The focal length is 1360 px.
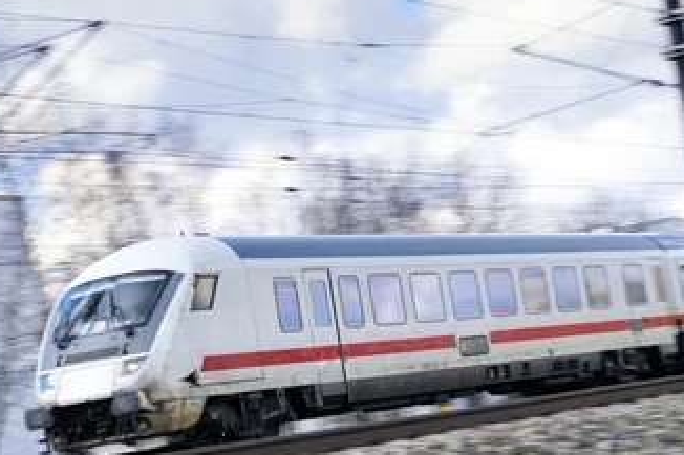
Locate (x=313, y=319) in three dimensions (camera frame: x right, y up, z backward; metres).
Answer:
(-0.37, -1.22, -17.98)

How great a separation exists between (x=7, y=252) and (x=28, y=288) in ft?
3.26

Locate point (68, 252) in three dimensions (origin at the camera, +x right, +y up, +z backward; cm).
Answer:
(-690, -64, -3462)

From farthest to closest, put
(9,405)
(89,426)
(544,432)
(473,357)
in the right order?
1. (9,405)
2. (473,357)
3. (89,426)
4. (544,432)

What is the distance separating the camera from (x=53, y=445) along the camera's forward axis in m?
17.0

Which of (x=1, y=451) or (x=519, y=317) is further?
(x=1, y=451)

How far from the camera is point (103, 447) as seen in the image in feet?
53.4

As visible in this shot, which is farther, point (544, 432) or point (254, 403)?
point (254, 403)

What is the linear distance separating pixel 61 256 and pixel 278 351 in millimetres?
18122

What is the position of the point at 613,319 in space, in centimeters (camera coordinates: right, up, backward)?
(473, -161, -2347)

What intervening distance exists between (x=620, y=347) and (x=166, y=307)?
33.1 feet

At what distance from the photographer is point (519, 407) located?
50.9ft

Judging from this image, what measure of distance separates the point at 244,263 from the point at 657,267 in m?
10.5

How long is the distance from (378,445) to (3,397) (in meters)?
20.9

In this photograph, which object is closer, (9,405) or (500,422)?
(500,422)

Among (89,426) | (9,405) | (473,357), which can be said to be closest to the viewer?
(89,426)

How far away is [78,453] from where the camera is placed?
16680mm

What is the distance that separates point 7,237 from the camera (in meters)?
32.7

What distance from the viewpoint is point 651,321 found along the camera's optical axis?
2449cm

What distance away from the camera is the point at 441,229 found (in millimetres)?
47496

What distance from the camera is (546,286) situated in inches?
869

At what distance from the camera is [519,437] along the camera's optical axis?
13427 mm

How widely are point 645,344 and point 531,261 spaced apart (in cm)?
362
